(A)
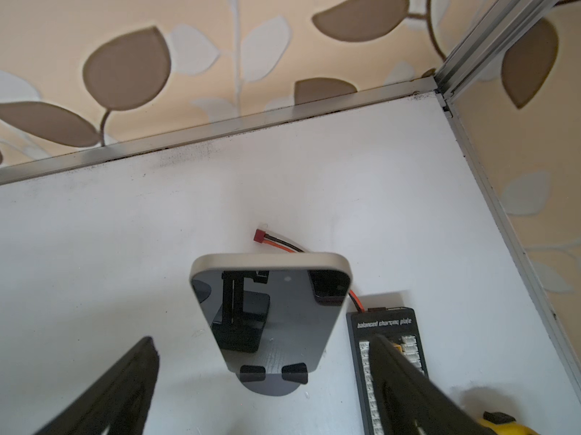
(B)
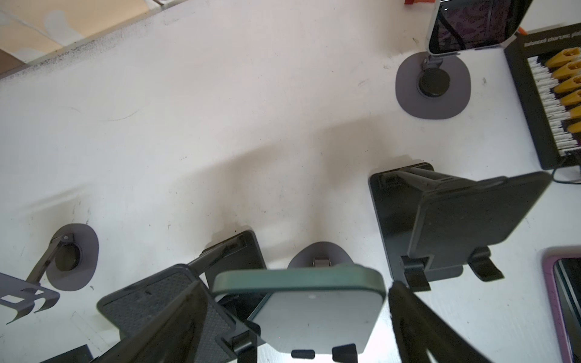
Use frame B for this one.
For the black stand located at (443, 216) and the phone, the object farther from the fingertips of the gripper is the phone.
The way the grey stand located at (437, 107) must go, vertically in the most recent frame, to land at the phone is up.
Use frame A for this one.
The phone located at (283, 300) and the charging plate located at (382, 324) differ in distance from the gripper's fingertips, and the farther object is the charging plate.
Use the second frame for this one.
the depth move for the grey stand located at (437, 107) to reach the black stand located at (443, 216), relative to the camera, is closer
